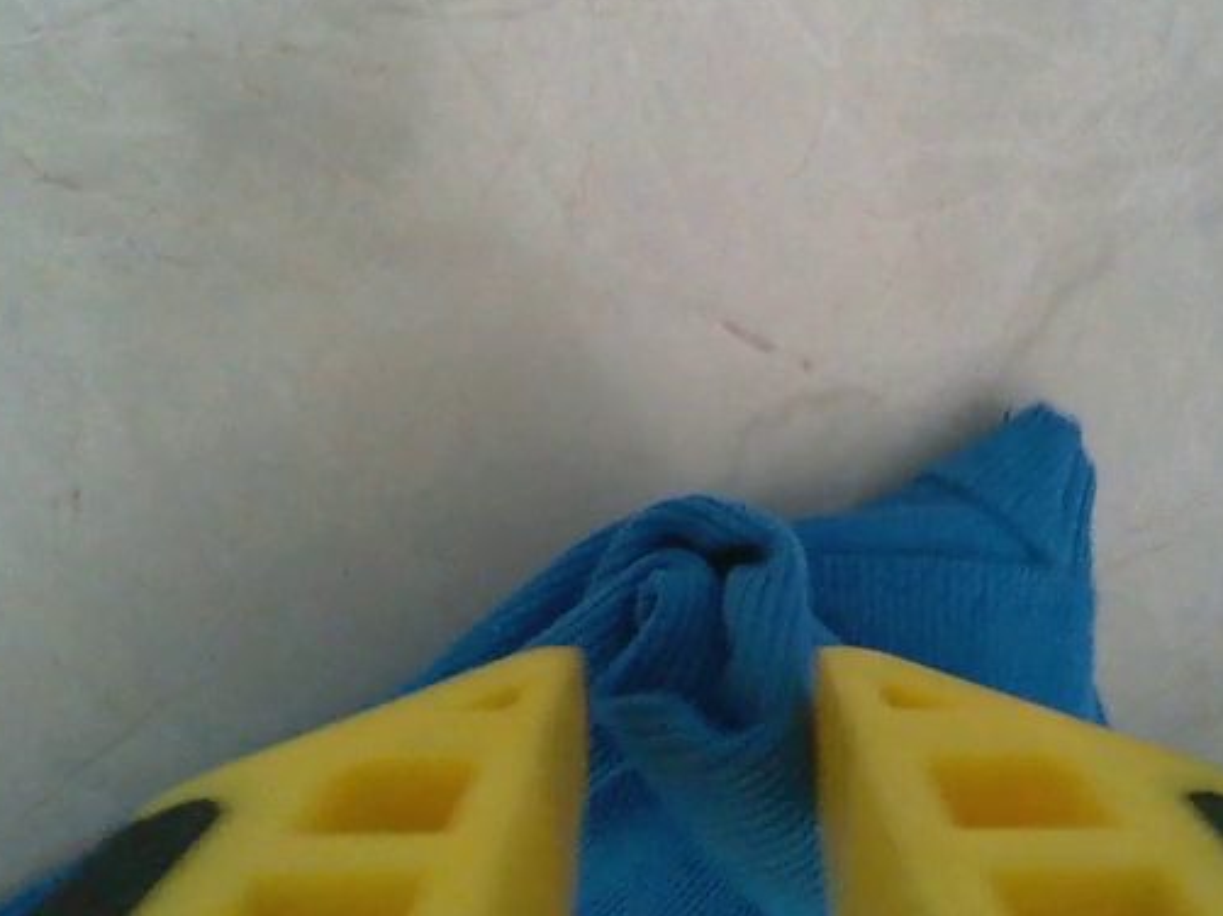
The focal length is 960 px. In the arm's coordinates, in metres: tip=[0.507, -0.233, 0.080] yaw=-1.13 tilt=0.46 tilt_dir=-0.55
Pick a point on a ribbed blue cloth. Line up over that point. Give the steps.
Ribbed blue cloth: pixel (702, 600)
Spot straight below the gripper: (687, 680)
Offset right in the image ≈ 0.004 m
Offset up in the image ≈ 0.006 m
Image right, in the arm's axes = (cos(yaw), sin(yaw)) = (cos(-1.13), sin(-1.13)) = (0.427, -0.904)
Image up, in the arm's axes = (-sin(yaw), cos(yaw)) = (0.904, 0.427)
Move = offset right · image right + offset up · image up = 0.004 · (0.427, -0.904) + 0.006 · (0.904, 0.427) = (0.007, -0.001) m
Goal = tip + move = (0.507, -0.233) + (0.007, -0.001) = (0.514, -0.234) m
Length of the move = √(0.007² + (-0.001)²) = 0.007 m
Already lined up (within 0.02 m)? 0.007 < 0.02, so yes
